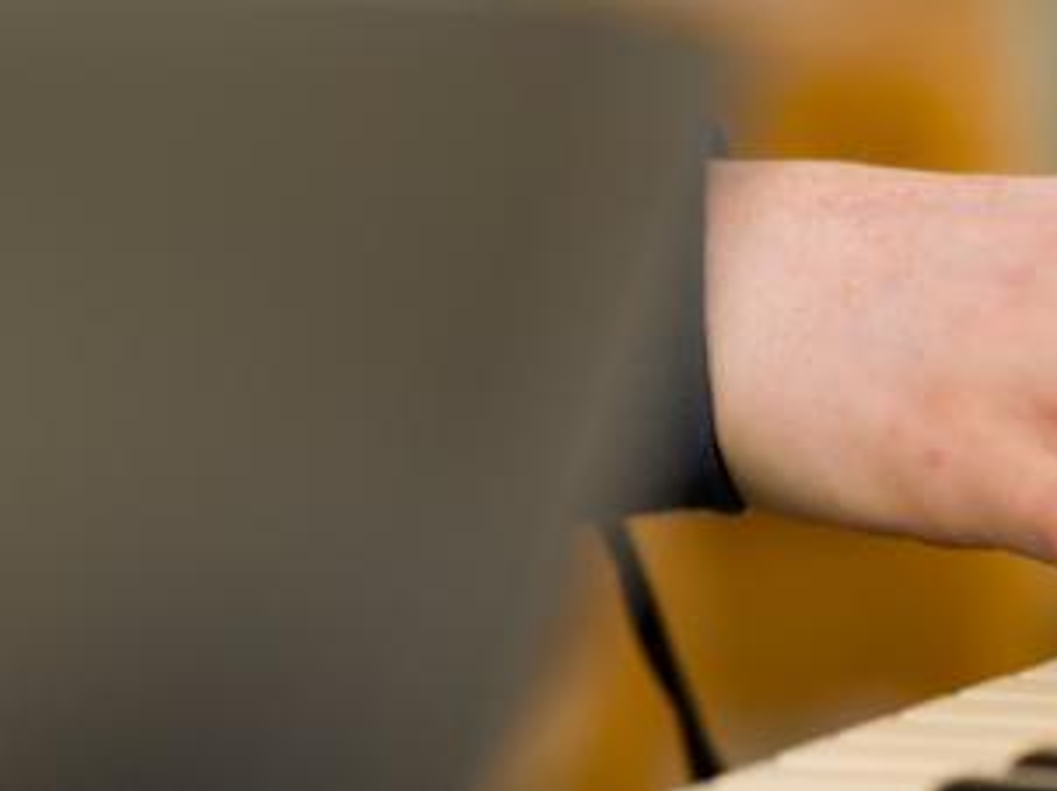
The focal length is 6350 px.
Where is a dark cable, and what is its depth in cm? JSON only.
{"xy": [659, 652], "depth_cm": 136.9}
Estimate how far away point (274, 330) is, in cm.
65.8
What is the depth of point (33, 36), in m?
0.64
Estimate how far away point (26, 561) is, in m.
0.66
